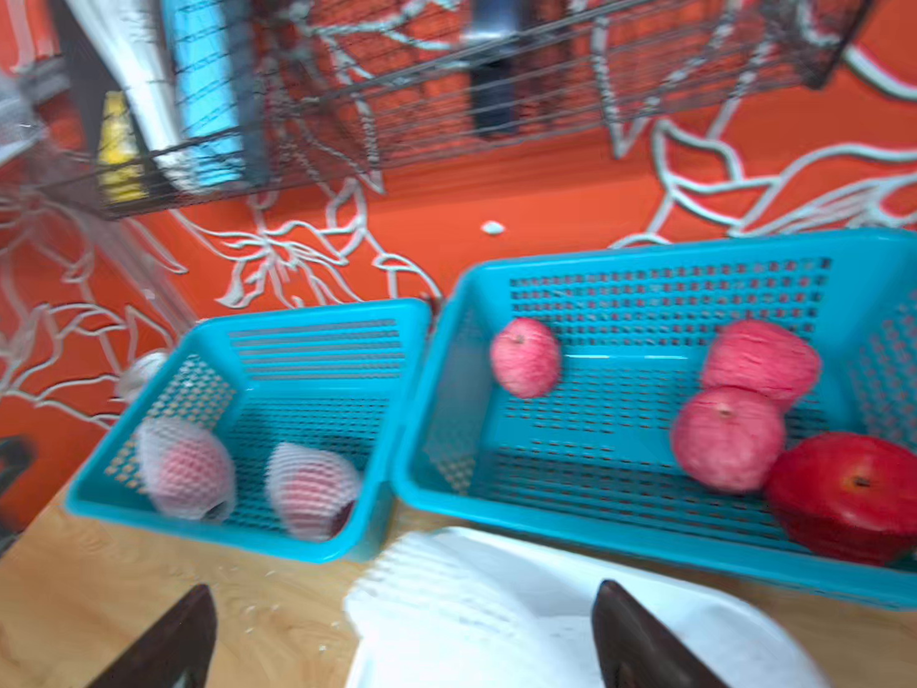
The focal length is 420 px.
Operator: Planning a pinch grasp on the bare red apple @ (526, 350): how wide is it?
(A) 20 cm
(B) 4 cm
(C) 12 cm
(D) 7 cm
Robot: D
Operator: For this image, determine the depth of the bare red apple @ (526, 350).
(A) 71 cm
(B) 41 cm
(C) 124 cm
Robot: B
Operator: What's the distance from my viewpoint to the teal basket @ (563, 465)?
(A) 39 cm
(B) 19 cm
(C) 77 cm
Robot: A
